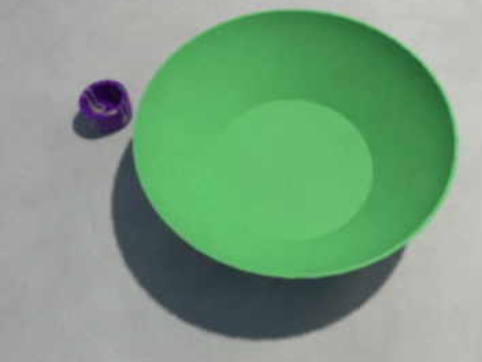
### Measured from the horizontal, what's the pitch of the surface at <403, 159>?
49°

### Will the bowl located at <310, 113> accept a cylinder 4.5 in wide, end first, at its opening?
yes

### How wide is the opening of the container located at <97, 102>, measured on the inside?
1.0 in

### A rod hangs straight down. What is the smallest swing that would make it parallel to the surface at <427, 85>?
23°

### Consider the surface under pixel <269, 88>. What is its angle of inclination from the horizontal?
47°

